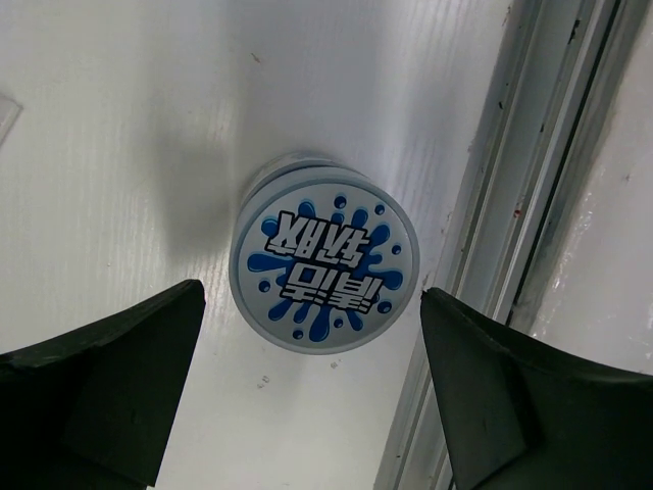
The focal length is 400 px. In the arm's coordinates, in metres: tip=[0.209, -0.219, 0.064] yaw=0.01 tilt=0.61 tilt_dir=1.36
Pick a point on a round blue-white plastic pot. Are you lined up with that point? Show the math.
Round blue-white plastic pot: at (324, 259)
Spot straight below the gripper: (310, 293)
Error right in the image ≈ 0.003 m
Error up in the image ≈ 0.018 m
Image right, in the arm's axes = (cos(yaw), sin(yaw)) = (cos(0.01), sin(0.01)) = (1.000, 0.010)
Image up, in the arm's axes = (-sin(yaw), cos(yaw)) = (-0.010, 1.000)
Move = error right * image right + error up * image up = 0.003 * (1.000, 0.010) + 0.018 * (-0.010, 1.000) = (0.003, 0.018) m
Target = tip + move = (0.209, -0.219) + (0.003, 0.018) = (0.212, -0.201) m
Length of the move = sqrt(0.003^2 + 0.018^2) = 0.018 m
Lined up (within 0.02 m)? 0.018 < 0.02, so yes
